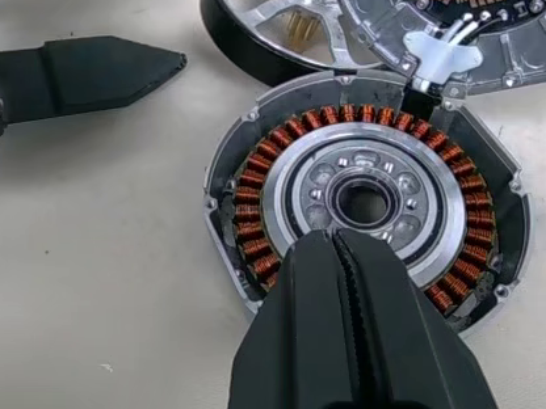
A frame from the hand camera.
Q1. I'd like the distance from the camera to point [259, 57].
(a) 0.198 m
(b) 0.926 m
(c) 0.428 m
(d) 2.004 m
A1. a

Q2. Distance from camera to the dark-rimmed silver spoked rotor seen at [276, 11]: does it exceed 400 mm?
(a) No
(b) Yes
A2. a

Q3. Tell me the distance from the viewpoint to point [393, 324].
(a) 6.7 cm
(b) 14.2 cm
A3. a

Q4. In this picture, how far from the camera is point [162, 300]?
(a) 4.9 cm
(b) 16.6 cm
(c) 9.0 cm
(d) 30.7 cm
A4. b

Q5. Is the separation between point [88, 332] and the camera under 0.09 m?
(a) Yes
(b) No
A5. b

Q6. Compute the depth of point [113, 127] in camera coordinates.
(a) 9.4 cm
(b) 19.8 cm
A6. b

